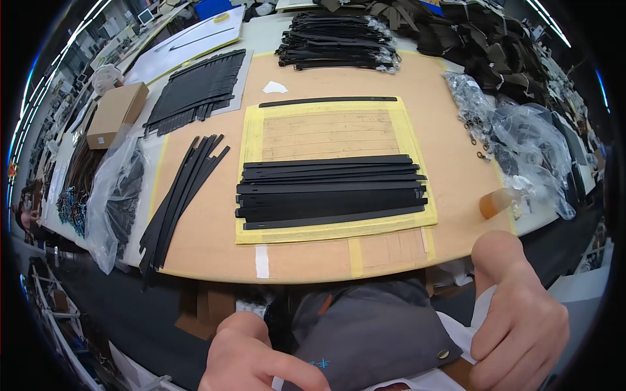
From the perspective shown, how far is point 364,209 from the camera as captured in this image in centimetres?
41.0

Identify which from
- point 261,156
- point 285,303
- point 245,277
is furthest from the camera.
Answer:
point 285,303

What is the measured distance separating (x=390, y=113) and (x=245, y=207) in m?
0.459

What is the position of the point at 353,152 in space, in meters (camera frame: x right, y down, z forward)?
(0.093, -0.095, 0.472)

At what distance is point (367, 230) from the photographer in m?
0.408

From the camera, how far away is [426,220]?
0.408m

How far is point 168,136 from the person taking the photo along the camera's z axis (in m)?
0.525

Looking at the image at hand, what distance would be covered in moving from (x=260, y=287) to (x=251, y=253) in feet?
1.530

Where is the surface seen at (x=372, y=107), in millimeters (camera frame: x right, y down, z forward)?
(165, -240, 520)

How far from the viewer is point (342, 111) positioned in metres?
0.516

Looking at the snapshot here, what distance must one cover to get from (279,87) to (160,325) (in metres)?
1.238

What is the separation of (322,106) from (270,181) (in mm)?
261

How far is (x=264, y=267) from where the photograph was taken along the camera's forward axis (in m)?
0.393

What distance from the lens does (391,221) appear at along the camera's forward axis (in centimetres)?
41.1

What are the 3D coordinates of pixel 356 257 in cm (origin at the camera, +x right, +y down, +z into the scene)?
(8.7, 13.7, 39.3)

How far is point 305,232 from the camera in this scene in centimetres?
40.9

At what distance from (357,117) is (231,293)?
0.860 m

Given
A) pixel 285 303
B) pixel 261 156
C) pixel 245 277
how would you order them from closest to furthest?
pixel 245 277 → pixel 261 156 → pixel 285 303

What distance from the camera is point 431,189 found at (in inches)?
17.07

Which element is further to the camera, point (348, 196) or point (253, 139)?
point (253, 139)

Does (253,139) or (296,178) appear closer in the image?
(296,178)

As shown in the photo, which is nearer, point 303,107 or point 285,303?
point 303,107

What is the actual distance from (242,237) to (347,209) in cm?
23.2
